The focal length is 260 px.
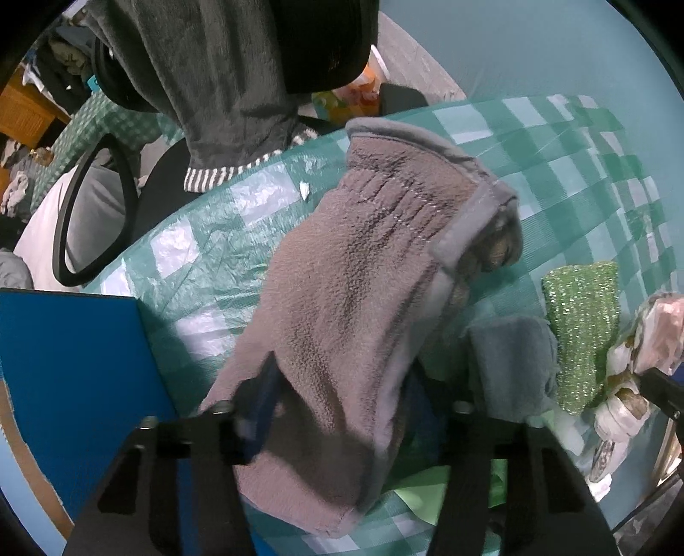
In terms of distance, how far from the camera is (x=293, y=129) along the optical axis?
35.0 centimetres

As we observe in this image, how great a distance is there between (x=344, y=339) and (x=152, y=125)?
1458 mm

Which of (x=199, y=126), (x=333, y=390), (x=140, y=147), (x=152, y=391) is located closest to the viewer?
(x=333, y=390)

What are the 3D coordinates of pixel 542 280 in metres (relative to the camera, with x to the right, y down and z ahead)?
(0.125, -0.005, 0.127)

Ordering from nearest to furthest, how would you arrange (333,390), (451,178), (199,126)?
(451,178) < (333,390) < (199,126)

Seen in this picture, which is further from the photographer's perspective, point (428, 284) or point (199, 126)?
point (199, 126)

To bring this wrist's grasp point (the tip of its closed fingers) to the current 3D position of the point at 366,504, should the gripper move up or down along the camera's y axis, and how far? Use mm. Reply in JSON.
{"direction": "down", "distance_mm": 74}

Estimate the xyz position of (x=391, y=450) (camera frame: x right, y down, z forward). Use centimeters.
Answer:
(2.3, 7.3, 10.1)

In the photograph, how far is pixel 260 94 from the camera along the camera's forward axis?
0.293 metres

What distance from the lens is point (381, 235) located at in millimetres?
87

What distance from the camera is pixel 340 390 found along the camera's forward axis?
9.9 cm

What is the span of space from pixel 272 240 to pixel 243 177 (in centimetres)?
4.8

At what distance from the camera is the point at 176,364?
14.4cm

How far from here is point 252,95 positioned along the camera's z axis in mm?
296

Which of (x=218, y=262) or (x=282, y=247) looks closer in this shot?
(x=282, y=247)

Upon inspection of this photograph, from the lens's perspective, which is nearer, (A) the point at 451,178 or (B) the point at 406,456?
(A) the point at 451,178

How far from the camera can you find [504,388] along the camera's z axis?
0.093 m

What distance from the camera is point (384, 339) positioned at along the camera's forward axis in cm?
9.3

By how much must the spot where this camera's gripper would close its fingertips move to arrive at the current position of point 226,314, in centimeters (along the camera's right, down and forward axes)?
(-6.7, -2.0, 1.3)

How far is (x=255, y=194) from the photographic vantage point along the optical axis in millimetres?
147

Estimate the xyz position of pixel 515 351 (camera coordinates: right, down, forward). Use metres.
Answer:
(0.077, 0.028, 0.095)

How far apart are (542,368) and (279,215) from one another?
0.519ft

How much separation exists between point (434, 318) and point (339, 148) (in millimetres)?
117

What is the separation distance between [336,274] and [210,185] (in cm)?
39.5

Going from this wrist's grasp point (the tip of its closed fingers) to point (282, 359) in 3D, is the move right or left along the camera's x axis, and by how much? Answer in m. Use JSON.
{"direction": "left", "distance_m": 0.022}

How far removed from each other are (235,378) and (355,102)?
70.4cm

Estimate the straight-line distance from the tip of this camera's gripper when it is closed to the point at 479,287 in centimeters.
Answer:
8.8
